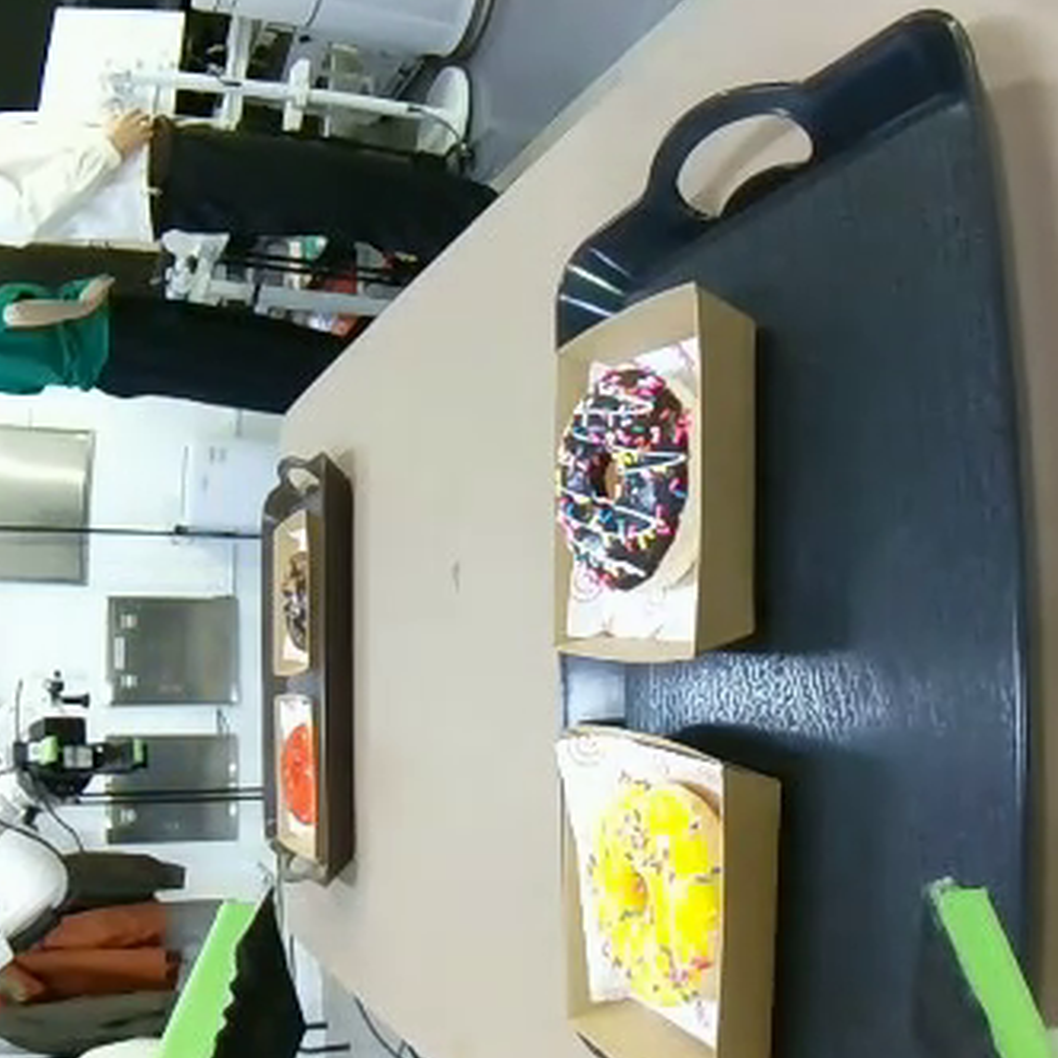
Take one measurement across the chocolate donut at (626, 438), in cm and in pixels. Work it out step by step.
Actual span ≈ 9.2 cm
Edge pixels: (624, 368), (624, 587)
Span in the image = 587 − 368 = 219 px
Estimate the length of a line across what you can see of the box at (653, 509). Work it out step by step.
Actual span ≈ 14.8 cm
Edge pixels: (653, 297), (653, 661)
Span in the image = 661 − 297 = 364 px
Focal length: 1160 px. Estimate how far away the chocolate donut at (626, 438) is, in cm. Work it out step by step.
Distance = focal length × actual span ÷ span in the image = 1160 × 9.2 ÷ 219 = 48.7 cm
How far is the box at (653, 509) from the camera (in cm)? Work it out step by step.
Distance = focal length × actual span ÷ span in the image = 1160 × 14.8 ÷ 364 = 47.2 cm
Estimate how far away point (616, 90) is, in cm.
57.2
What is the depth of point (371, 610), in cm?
93.8
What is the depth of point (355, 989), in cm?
97.8
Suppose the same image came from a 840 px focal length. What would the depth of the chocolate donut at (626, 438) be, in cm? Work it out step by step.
Distance = focal length × actual span ÷ span in the image = 840 × 9.2 ÷ 219 = 35.3 cm
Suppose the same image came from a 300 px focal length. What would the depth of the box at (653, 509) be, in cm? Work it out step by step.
Distance = focal length × actual span ÷ span in the image = 300 × 14.8 ÷ 364 = 12.2 cm
